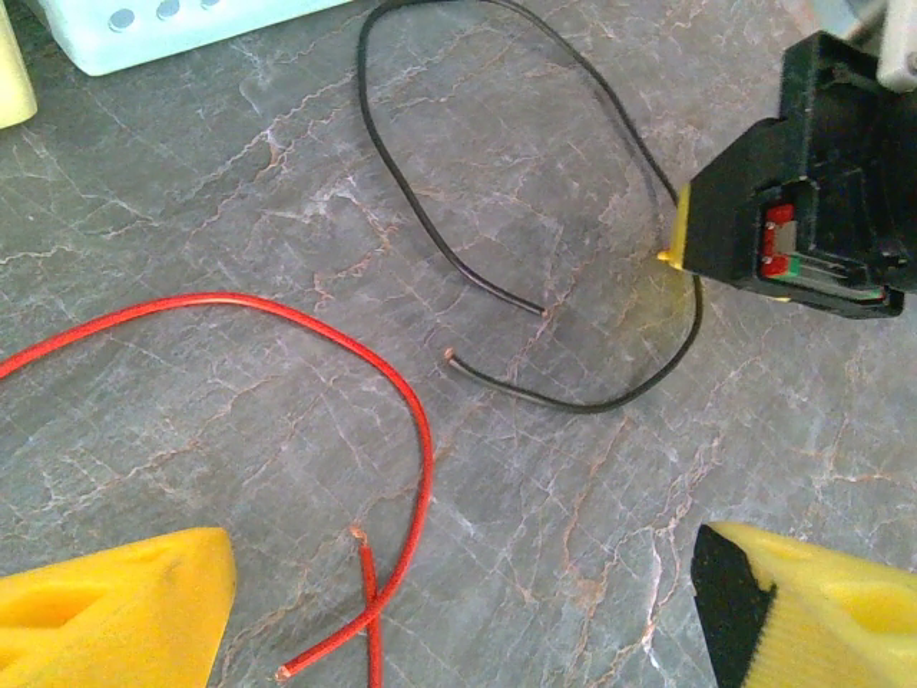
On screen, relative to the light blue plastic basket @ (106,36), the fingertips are lower.
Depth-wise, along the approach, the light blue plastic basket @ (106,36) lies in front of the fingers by 5 inches.
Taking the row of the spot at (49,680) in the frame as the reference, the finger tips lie above it.
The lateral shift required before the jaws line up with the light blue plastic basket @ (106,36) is 4 inches to the left.
